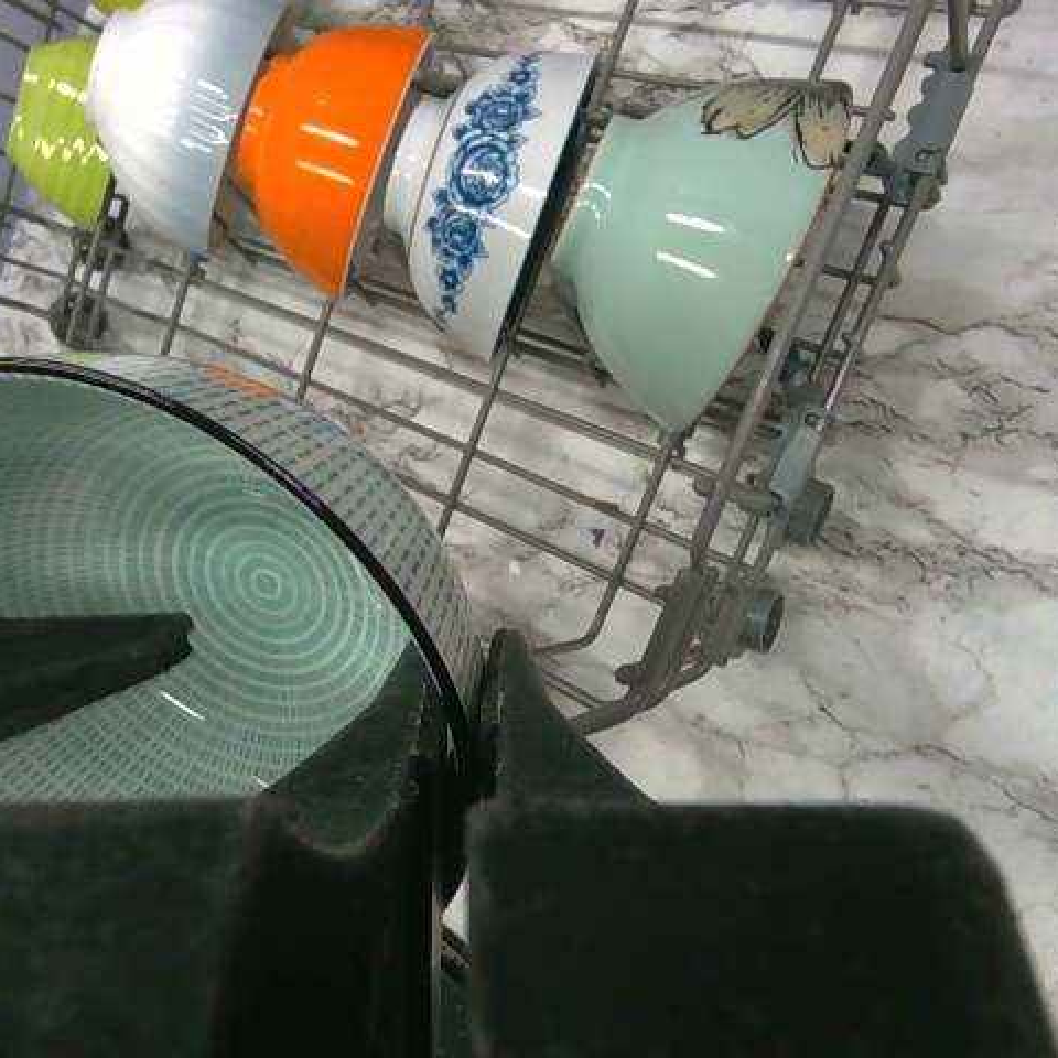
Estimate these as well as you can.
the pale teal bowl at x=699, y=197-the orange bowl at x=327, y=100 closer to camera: pale teal bowl
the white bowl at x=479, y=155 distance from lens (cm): 28.2
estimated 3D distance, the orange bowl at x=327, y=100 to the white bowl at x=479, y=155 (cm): 8.5
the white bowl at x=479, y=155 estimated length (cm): 9.3
